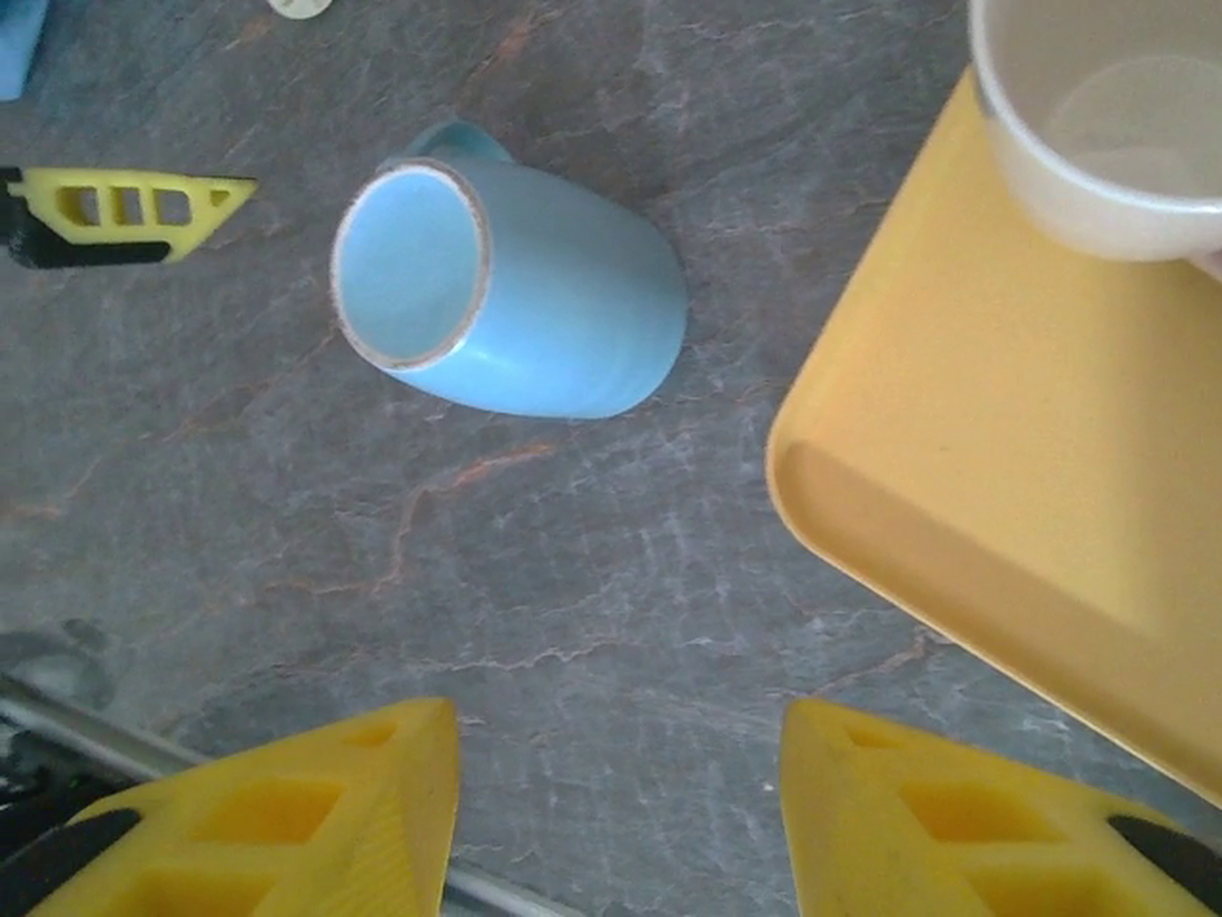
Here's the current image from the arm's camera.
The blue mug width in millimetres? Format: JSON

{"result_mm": 75}

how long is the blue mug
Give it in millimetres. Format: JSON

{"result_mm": 119}

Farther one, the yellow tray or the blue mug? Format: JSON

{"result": "yellow tray"}

